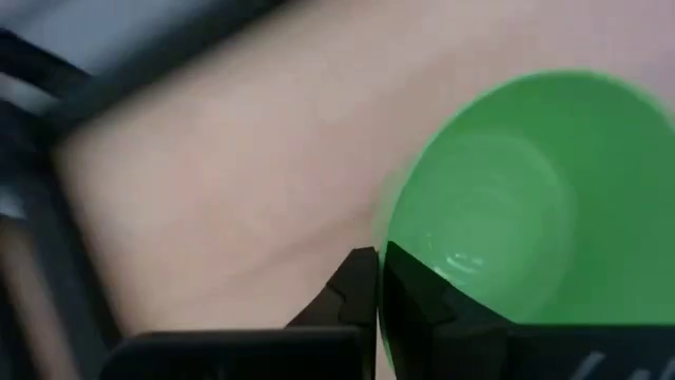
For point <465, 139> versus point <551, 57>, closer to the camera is point <465, 139>.
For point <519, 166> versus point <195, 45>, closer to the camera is point <519, 166>.
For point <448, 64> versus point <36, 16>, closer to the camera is point <448, 64>.
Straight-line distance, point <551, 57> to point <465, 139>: 8.0 centimeters.
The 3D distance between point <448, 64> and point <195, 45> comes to 13.6 centimeters.
